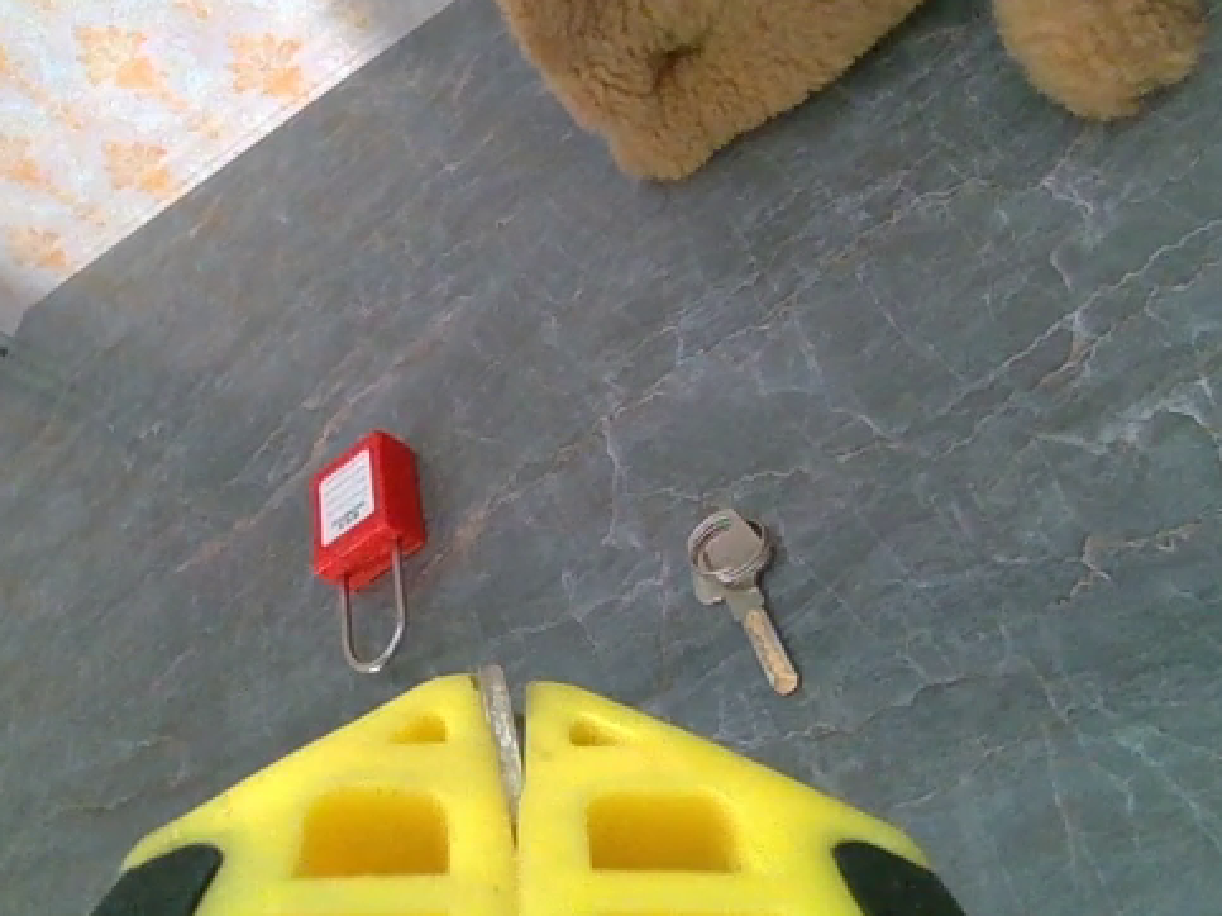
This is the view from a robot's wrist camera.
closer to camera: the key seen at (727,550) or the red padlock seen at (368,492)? the key
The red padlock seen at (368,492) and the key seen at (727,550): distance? approx. 141 millimeters
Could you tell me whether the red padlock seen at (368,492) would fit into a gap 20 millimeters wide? no
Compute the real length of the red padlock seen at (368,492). approx. 85 millimeters
